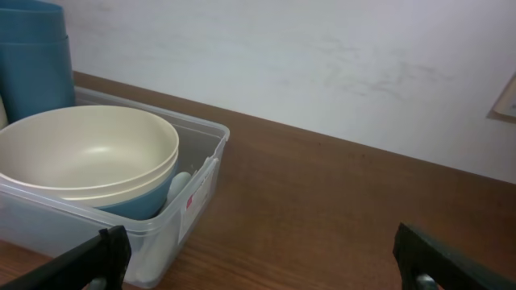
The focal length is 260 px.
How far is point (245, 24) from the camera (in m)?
0.567
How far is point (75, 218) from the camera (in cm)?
18.9
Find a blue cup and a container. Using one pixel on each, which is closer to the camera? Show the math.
Blue cup: at (36, 80), depth ≈ 28.3 cm
Container: at (47, 224), depth ≈ 21.0 cm
Comparison: 21.0 < 28.3
Closer: container
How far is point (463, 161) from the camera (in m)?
0.591
